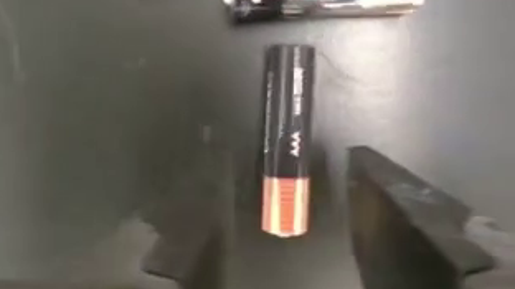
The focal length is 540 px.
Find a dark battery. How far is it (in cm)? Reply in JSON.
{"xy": [288, 58], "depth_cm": 11.7}
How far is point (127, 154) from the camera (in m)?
0.13
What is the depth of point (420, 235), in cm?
7.1
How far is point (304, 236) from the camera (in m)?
0.13
